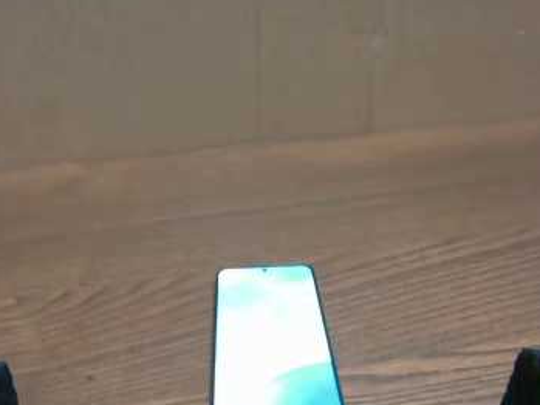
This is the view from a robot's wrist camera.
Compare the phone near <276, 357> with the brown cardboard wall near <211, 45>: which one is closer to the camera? the phone
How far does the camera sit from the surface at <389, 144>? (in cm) around 63.2 cm
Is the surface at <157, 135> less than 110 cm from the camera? yes
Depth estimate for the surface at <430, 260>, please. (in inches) around 16.5 in
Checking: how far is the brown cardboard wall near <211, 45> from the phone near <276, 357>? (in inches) around 15.3 in
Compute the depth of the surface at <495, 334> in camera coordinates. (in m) around 0.344 m
